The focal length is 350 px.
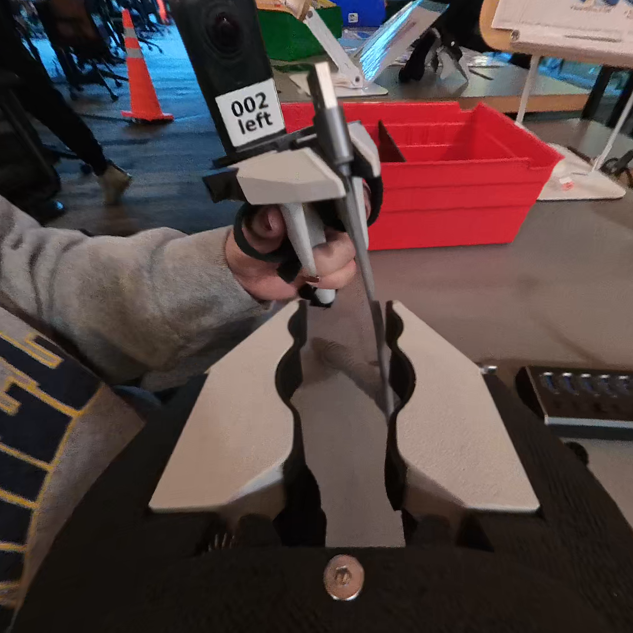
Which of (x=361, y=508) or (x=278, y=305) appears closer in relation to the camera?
(x=361, y=508)

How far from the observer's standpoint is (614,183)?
0.514 metres

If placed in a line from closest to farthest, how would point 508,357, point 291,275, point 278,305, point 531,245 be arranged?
point 291,275 < point 508,357 < point 278,305 < point 531,245

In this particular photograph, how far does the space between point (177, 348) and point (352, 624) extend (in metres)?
0.294

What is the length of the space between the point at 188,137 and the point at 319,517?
10.988 feet

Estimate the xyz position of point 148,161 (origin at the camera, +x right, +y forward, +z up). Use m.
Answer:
(-1.151, 2.618, 1.065)

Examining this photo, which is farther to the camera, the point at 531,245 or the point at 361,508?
the point at 531,245

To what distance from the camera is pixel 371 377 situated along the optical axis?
0.903 feet

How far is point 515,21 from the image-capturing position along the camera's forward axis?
49.7cm

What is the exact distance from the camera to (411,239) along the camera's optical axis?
0.391 m

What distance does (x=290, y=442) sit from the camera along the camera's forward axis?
7.5 centimetres

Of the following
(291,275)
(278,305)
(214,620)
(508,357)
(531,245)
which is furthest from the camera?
(531,245)

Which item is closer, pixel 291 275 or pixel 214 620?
pixel 214 620

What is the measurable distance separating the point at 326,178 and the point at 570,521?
4.37 inches

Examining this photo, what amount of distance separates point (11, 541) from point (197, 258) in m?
0.194

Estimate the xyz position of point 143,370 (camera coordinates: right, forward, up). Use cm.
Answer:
(-16.0, 34.2, -5.2)

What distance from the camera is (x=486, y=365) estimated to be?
279mm

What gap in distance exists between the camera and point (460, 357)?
9.6 centimetres

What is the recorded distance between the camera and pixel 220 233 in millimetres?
281

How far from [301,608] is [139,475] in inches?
1.65

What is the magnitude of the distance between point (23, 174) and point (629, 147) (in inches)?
62.82

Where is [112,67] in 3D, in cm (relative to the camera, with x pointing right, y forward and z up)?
(-231.5, 442.7, 284.1)

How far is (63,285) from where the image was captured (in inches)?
11.91
